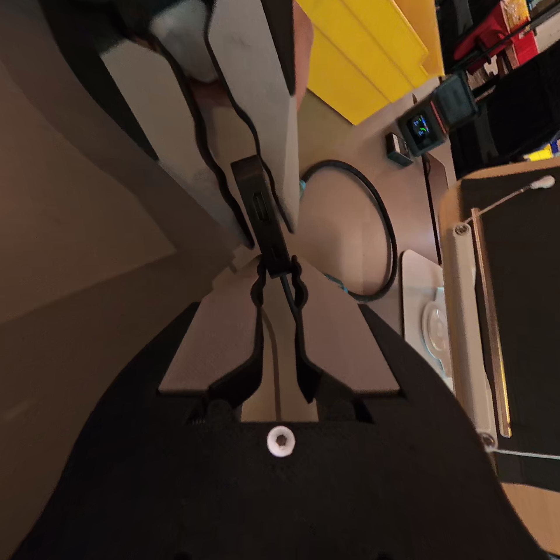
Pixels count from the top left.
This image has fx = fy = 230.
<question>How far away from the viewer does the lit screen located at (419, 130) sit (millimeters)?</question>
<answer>Around 395 mm.</answer>
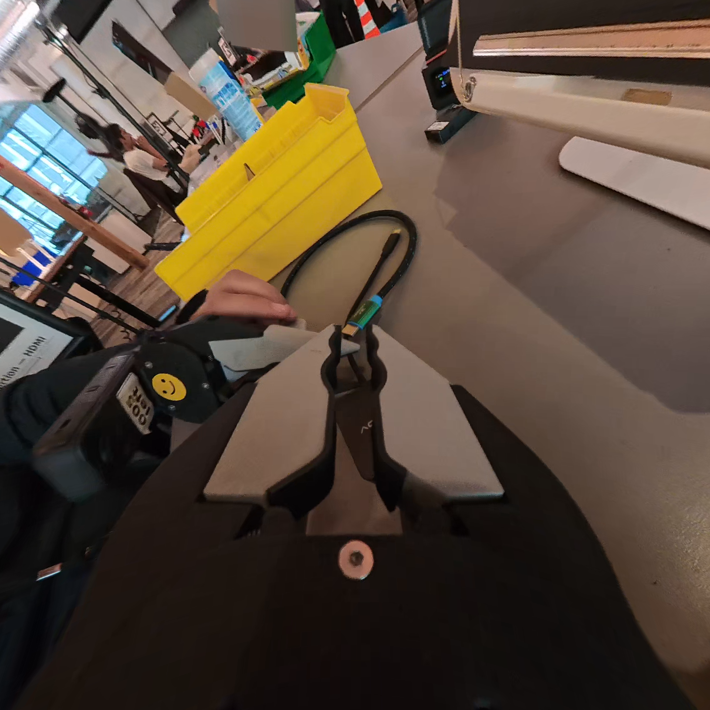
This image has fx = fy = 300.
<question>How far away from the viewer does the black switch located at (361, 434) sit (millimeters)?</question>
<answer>Around 206 mm.</answer>
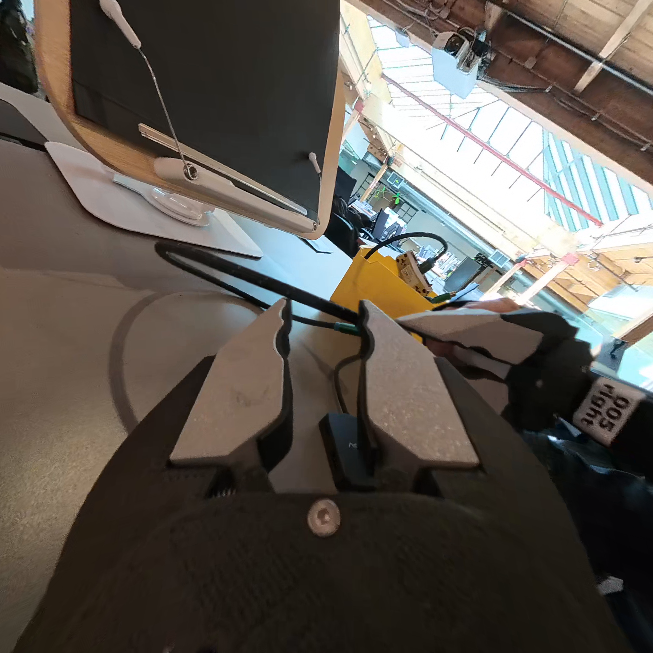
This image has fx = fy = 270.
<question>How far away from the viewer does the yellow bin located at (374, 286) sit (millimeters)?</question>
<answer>Around 436 mm.</answer>
